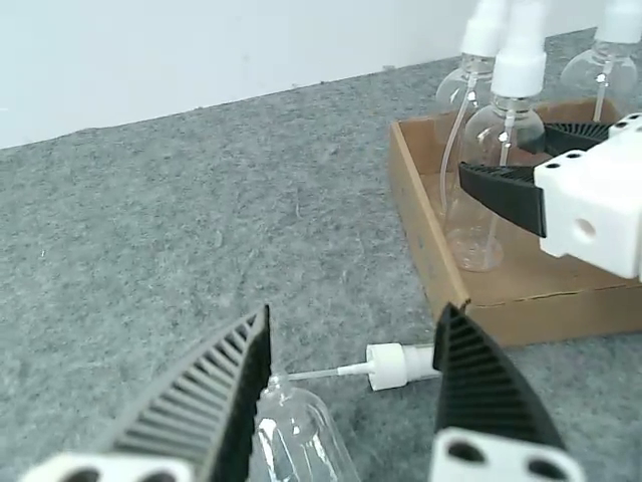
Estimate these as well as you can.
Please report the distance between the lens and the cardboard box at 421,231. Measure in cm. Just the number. 27.6
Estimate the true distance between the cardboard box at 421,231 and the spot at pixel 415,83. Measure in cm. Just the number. 21.9
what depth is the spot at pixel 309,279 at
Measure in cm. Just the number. 29.7
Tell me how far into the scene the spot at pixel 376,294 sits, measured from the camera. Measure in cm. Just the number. 28.9
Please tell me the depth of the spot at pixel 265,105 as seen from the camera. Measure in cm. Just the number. 42.2
